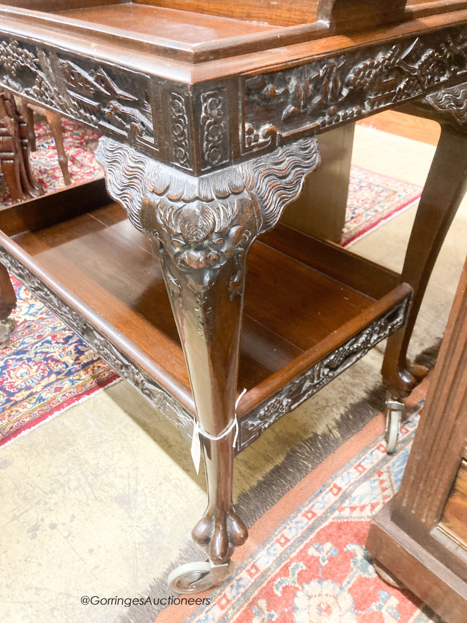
Width of the white string tie near column 204, row 433 please.

2.6 inches

What's the camera depth reading for the white string tie near column 204, row 433?

34.7 inches

Measure longest side of the white paper tag near column 196, row 447.

2.9 inches

In this picture, how far from the camera is the cabriole leg near column 208, row 299?

28.4 inches

The white paper tag near column 196, row 447 — depth?

35.6 inches

